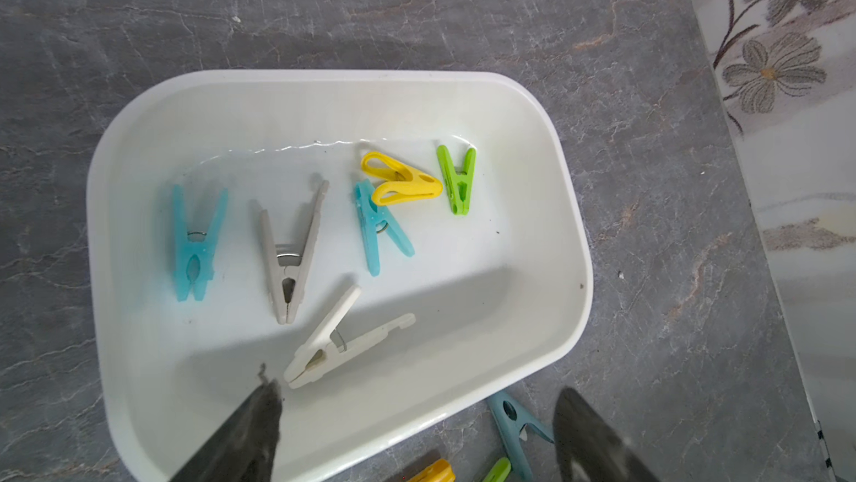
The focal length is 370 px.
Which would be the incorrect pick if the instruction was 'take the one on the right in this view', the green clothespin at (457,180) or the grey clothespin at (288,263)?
the grey clothespin

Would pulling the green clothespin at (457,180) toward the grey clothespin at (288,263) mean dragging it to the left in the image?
yes

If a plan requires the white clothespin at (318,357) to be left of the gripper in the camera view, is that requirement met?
yes

